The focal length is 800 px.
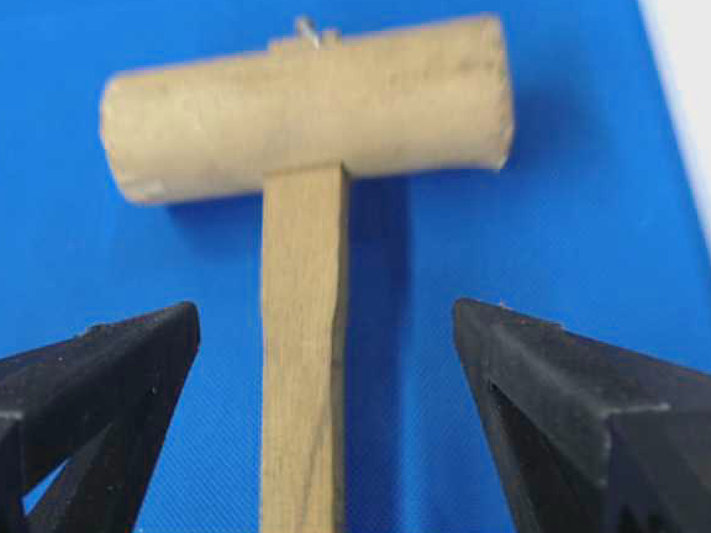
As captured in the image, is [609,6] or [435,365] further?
[609,6]

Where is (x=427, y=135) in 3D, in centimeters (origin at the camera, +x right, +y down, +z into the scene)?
(2.0, -3.6, 22.4)

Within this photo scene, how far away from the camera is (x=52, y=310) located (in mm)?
246

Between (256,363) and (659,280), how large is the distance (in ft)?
0.36

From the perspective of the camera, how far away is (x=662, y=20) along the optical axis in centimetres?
24.7

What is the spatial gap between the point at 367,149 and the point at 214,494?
0.10m

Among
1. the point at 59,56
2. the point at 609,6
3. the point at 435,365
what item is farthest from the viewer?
the point at 59,56

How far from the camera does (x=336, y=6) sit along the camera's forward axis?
284mm

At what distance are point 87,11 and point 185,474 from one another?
196 millimetres

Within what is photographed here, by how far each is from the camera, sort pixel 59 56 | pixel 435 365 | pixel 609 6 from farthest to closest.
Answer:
1. pixel 59 56
2. pixel 609 6
3. pixel 435 365

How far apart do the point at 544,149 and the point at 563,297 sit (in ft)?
0.16

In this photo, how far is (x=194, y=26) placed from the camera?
296 mm

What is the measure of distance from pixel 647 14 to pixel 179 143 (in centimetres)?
14.8

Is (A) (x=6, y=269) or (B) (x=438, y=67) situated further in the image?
(A) (x=6, y=269)

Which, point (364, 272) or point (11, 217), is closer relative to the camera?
point (364, 272)

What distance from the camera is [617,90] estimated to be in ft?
0.79

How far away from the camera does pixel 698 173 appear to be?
220 mm

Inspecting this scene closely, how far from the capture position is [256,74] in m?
0.23

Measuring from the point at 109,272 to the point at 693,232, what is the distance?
17.0cm

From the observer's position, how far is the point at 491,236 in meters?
0.23

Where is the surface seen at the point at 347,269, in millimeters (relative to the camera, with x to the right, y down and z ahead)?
(-2, 1, 224)

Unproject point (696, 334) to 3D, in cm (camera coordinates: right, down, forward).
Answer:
(8.5, 1.7, 20.2)

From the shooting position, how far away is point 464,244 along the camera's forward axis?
0.747 ft
